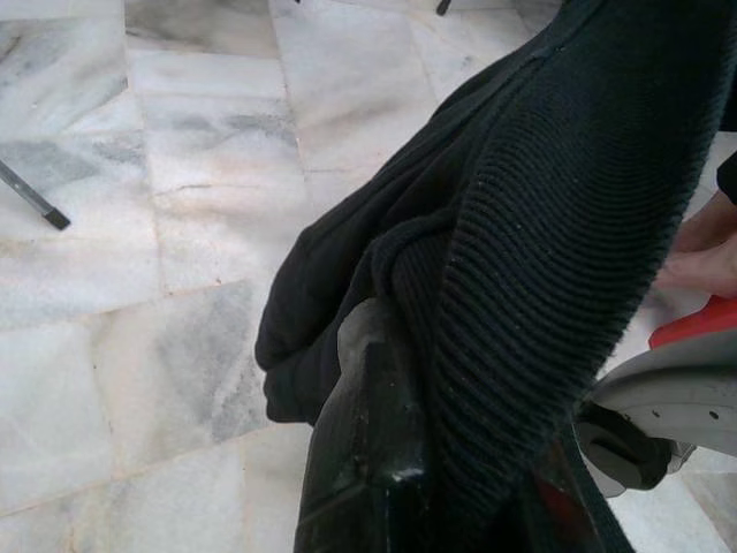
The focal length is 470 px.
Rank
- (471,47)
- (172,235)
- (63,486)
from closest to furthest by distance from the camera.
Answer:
(63,486), (172,235), (471,47)

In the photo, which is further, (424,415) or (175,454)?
(175,454)

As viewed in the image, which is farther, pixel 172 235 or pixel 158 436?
pixel 172 235

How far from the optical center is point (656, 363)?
35.5 centimetres

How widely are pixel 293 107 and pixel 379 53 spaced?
0.857 ft

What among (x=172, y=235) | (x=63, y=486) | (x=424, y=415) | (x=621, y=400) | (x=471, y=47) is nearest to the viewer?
(x=424, y=415)

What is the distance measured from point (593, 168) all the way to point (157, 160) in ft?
3.047

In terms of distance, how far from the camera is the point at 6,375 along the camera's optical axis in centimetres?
68.2

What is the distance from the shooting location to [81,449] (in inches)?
26.01

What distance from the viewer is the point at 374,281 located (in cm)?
8.9

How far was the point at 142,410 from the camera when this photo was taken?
693mm

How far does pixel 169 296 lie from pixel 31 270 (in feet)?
0.723

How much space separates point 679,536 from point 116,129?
1214 mm

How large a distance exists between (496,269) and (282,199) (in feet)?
2.764

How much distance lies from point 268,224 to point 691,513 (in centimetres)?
87.1

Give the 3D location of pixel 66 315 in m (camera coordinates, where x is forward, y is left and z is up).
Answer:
(0.729, 0.481, -0.060)

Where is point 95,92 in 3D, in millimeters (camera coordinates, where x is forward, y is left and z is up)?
(906, 543, 362)

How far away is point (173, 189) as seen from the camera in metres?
0.846

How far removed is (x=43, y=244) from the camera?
2.513ft

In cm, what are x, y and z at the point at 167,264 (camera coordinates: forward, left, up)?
(78.8, 34.7, 2.2)

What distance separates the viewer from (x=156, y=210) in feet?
2.703

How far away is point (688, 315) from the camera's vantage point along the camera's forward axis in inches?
35.94
